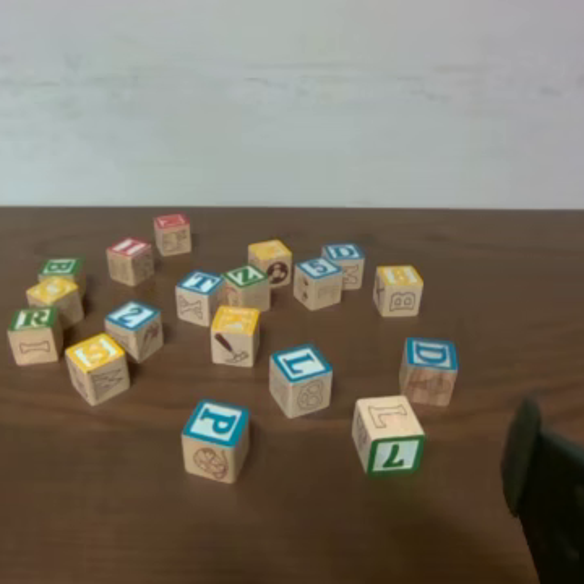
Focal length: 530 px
Query: How far do I shift left or right to line up with the block located at (214,437)?
Result: 1.3 cm to the left
Query: What is the forward (approach-axis) distance from the jaw tips to the block located at (214,437)?
Result: approximately 15.2 cm
